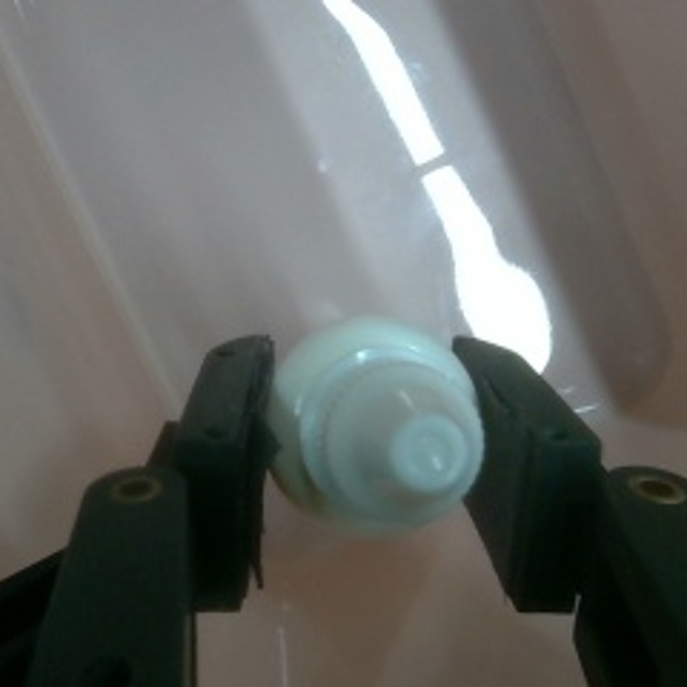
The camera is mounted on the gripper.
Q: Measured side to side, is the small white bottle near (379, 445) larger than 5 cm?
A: Nope.
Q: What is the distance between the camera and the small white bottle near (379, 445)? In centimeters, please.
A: 7.3
